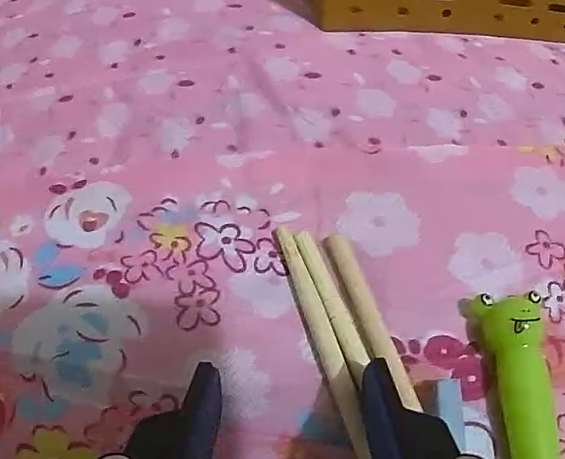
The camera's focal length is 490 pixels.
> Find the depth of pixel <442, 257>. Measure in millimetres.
151mm
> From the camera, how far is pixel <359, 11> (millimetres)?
212mm
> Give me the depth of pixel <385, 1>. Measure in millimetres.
208mm
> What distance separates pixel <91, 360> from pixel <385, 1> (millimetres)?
192mm
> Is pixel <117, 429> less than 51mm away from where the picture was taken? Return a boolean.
false
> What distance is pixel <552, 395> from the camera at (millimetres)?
118mm
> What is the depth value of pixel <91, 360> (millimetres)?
131mm
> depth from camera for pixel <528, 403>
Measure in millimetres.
115mm
